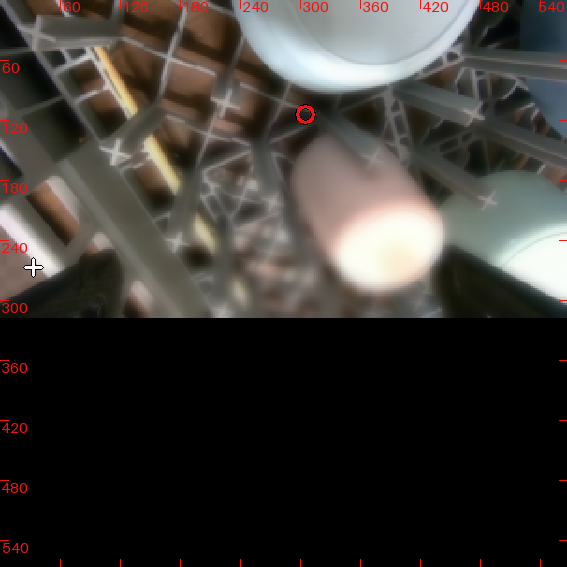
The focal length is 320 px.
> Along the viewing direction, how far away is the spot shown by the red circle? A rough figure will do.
232 mm
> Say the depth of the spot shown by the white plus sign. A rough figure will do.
253 mm
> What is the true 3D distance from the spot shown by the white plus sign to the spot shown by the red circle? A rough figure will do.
252 mm
